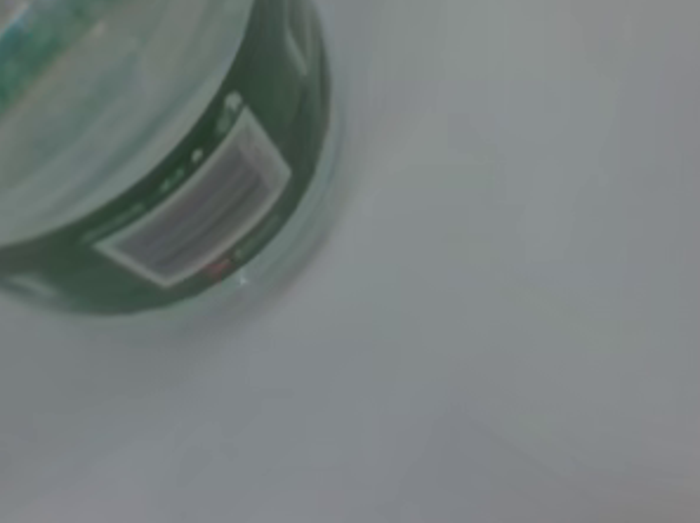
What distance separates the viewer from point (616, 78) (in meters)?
0.210

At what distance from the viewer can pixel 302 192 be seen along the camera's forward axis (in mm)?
182

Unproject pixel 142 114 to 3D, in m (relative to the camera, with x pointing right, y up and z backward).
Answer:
(-0.018, 0.013, -0.124)

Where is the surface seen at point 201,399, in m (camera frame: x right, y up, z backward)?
(-0.022, -0.020, -0.208)

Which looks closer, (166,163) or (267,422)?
(166,163)

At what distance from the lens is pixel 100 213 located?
13.3 centimetres

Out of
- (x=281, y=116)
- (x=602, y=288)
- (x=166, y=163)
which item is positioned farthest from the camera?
(x=602, y=288)

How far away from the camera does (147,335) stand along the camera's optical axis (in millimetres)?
210

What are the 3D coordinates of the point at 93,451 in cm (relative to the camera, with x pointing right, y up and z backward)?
(-3.8, -2.8, -20.8)

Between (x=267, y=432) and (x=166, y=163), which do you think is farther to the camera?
(x=267, y=432)

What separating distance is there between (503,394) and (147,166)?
0.088 meters

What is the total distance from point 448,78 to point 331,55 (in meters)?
0.018

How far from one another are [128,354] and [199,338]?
0.035 ft

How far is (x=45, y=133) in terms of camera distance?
11.6 cm

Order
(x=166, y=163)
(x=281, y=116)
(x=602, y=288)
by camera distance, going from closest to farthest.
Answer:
(x=166, y=163)
(x=281, y=116)
(x=602, y=288)

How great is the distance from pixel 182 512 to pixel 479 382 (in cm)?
4.7

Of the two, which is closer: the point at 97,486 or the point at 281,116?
the point at 281,116

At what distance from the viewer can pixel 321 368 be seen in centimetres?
20.7

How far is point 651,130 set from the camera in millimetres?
208

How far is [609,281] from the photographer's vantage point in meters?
0.205

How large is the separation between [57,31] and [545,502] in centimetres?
11.7

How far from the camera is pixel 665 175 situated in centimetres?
20.7
